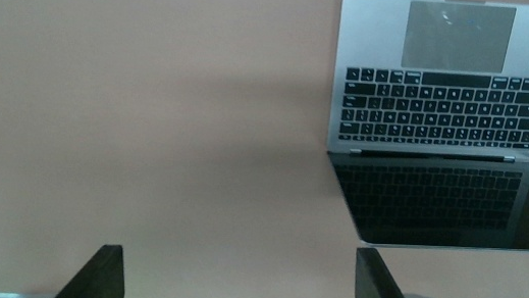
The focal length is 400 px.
Operator: How far in the gripper's pointing direction does the laptop located at [446, 102] lie beyond the fingertips? I need it in inches.
Robot: Around 14.4 in.
Operator: How do I reposition the tool tip sideways and up or down so it's aimed at the laptop located at [446, 102]? I need it in inches.
Robot: Right by 9.9 in; up by 1.4 in.
